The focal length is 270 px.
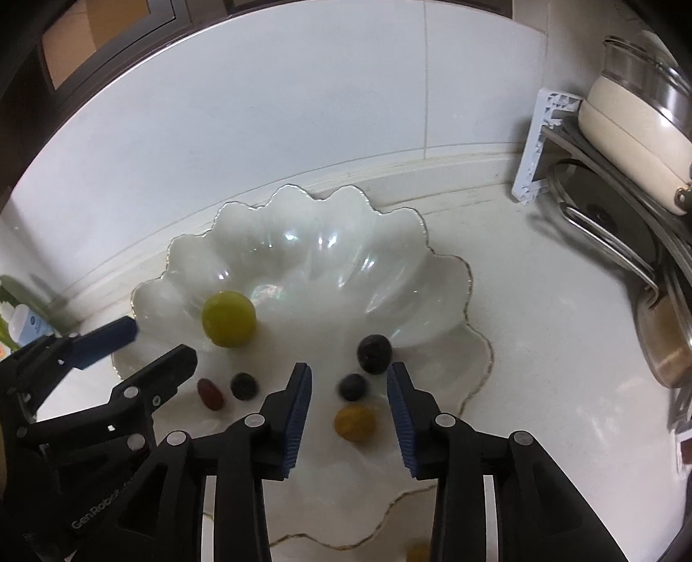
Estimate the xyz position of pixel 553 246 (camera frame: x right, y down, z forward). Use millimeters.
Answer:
(255, -46, 257)

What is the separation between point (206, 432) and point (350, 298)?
17.1 centimetres

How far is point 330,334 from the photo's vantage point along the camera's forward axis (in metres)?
0.220

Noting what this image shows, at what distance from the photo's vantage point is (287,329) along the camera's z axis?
0.228 meters

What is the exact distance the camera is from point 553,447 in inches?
5.45

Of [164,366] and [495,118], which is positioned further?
[495,118]

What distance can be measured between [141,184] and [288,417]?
280 millimetres

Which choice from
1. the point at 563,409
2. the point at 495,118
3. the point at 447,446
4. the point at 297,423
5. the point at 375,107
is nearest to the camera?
the point at 447,446

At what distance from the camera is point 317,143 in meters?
0.249

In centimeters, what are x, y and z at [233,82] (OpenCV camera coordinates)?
(-9.8, -17.6, 17.3)

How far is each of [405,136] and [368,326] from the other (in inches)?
8.32

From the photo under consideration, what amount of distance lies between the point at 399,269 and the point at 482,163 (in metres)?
0.218

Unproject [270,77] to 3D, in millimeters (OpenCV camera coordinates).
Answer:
(-66, -181, 181)

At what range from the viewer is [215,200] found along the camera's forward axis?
263mm

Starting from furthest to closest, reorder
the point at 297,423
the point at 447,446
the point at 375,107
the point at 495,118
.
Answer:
1. the point at 495,118
2. the point at 375,107
3. the point at 297,423
4. the point at 447,446

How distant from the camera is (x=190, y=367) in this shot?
11.7 centimetres

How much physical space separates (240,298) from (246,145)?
0.150 metres

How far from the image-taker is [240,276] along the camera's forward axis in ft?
0.831

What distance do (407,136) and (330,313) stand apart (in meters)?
0.211

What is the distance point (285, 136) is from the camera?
9.18 inches

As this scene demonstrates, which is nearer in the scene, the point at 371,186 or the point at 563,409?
the point at 563,409

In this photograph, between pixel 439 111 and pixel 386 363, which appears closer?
pixel 386 363

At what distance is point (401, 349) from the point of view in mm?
193
